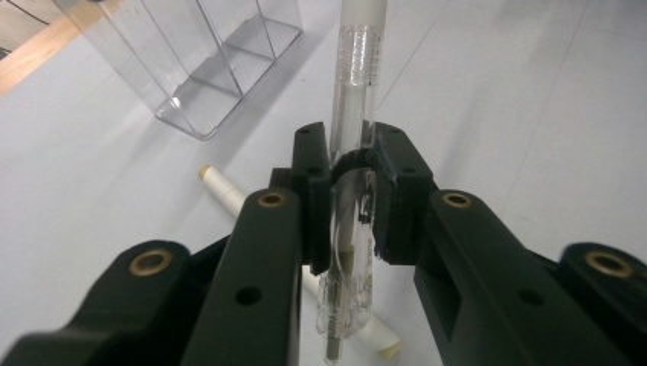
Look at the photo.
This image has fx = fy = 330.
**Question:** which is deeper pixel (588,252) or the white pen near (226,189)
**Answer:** the white pen near (226,189)

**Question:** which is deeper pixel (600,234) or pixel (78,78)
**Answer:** pixel (78,78)

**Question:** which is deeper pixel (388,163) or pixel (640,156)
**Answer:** pixel (640,156)

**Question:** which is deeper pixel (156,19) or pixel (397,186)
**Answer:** pixel (156,19)

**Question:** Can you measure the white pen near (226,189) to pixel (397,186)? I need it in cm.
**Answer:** 13.1 centimetres

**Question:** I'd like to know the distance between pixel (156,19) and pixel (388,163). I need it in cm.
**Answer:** 14.3 centimetres

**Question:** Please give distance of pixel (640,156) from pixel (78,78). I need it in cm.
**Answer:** 40.4 centimetres

